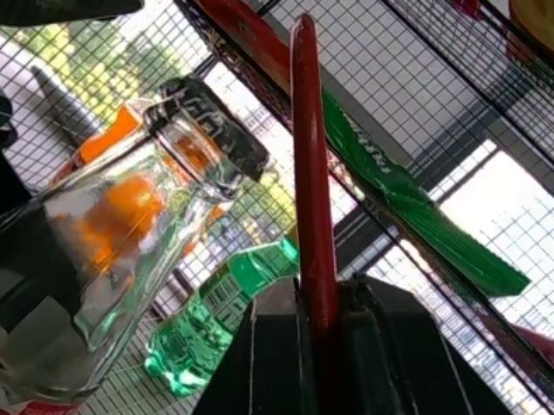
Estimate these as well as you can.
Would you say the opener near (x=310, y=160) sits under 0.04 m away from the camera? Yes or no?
no
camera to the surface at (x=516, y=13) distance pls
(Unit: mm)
About 340 mm from the camera.
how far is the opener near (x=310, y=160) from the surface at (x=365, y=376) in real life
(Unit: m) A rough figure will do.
0.03 m
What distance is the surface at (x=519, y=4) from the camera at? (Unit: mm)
Depth: 332 mm.
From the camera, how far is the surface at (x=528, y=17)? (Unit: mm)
Roughly 334 mm.
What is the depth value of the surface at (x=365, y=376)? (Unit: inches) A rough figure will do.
Close to 3 in.
